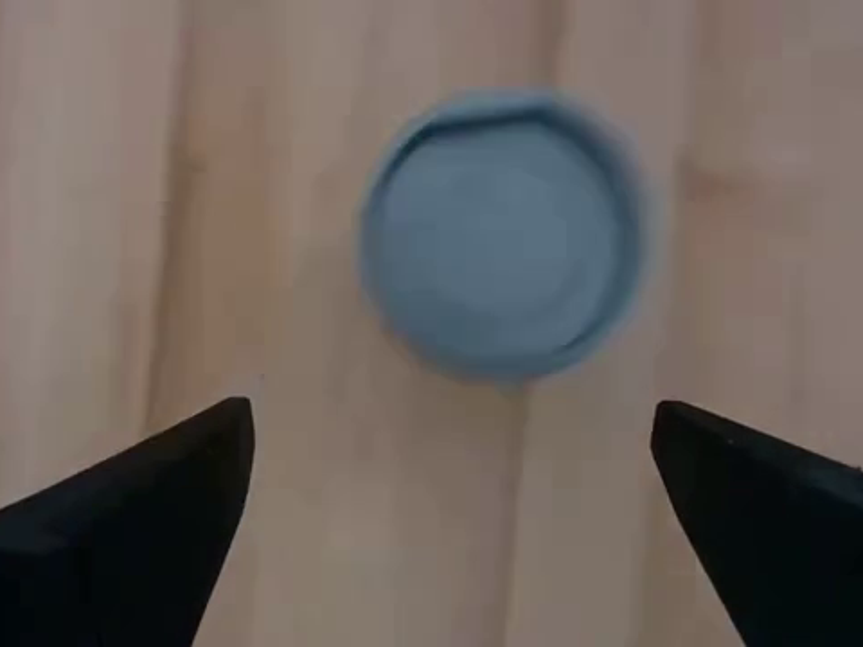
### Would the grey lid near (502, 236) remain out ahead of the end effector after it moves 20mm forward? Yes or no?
yes

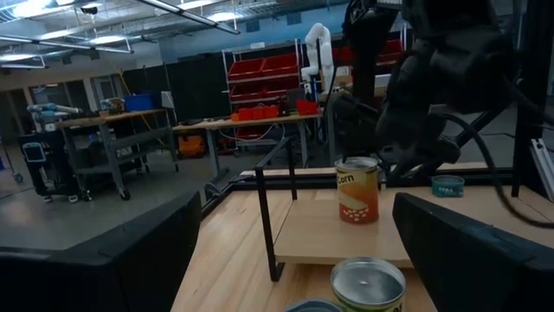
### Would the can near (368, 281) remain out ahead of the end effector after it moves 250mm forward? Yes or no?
no

